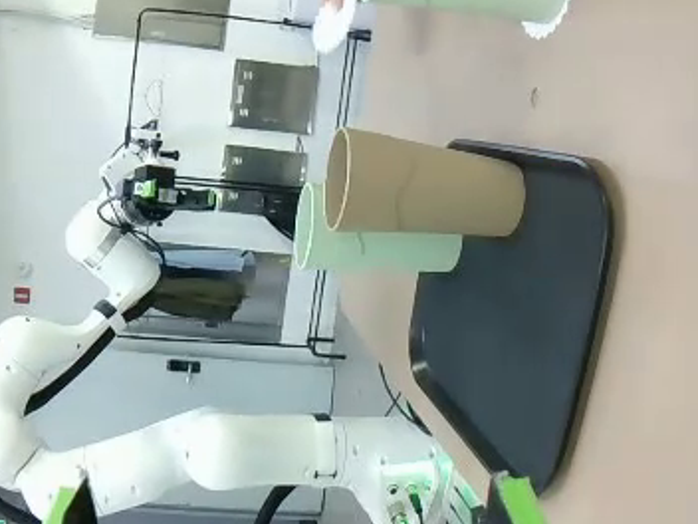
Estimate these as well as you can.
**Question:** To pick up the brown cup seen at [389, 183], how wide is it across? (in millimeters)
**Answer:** About 69 mm.

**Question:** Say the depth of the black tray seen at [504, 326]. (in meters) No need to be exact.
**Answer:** About 0.60 m.

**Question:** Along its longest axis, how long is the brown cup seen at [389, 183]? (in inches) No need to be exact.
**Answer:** About 7 in.

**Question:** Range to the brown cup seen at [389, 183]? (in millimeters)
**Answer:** About 547 mm.

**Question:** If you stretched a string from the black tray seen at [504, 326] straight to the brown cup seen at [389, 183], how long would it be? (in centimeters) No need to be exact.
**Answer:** About 17 cm.

